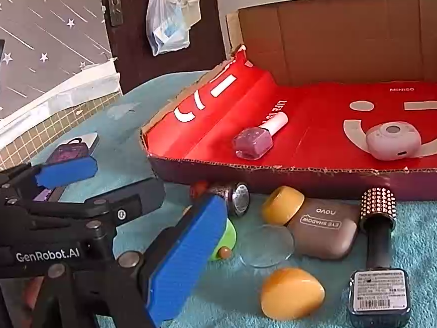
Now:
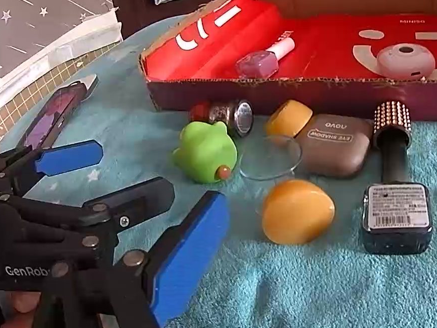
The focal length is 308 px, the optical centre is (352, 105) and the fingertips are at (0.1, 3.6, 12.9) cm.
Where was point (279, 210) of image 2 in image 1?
[275, 295]
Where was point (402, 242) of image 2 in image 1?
[383, 320]
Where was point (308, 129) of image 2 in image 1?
[300, 215]
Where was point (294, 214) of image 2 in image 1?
[289, 298]
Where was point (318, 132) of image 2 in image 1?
[310, 217]
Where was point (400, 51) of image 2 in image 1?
[387, 131]
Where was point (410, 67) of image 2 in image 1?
[396, 147]
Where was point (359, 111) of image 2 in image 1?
[348, 193]
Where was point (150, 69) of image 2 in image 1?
[150, 144]
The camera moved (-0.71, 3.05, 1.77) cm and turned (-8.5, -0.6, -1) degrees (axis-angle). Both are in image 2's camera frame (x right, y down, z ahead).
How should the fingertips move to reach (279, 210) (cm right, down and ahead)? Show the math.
Same point in image 1: (275, 295)
Lens distortion: too large to triangulate
Depth ~ 13.7 cm
Right of the camera ~ -3.4 cm
Down from the camera ~ 4.9 cm
From the fingertips = (right, down, depth) - fingertips = (-3.4, 4.9, 13.7) - (0.1, 3.6, 12.9) = (-3.5, 1.3, 0.8) cm
Between the fingers? maybe
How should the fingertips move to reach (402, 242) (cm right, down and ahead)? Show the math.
Same point in image 1: (383, 320)
Lens distortion: too large to triangulate
Depth ~ 13.4 cm
Right of the camera ~ 2.4 cm
Down from the camera ~ 6.4 cm
From the fingertips = (right, down, depth) - fingertips = (2.4, 6.4, 13.4) - (0.1, 3.6, 12.9) = (2.3, 2.8, 0.5) cm
Between the fingers? no
